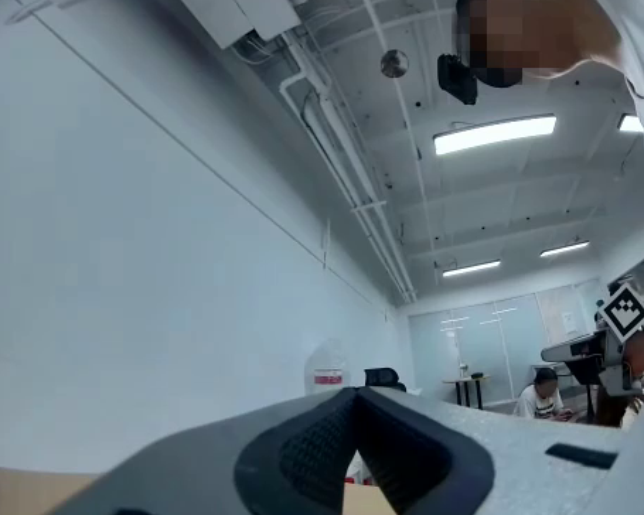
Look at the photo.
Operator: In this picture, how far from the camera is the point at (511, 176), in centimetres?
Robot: Close to 275.0 centimetres.
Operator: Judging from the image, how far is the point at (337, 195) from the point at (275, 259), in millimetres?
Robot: They're about 1805 millimetres apart.
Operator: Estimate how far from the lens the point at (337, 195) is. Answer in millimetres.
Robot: About 2992 millimetres from the camera.
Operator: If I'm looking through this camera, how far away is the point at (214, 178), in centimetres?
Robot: I'd say 117.6 centimetres.
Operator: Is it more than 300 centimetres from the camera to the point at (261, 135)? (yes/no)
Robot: no
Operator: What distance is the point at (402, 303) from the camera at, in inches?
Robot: Looks like 206.2 inches.
